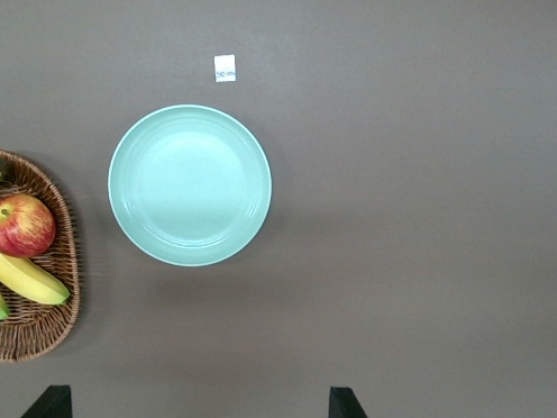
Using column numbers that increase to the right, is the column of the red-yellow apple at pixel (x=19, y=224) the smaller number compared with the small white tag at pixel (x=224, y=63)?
yes
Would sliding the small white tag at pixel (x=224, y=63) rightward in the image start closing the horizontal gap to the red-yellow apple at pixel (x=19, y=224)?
no
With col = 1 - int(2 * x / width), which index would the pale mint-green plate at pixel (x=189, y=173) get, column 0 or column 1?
column 1
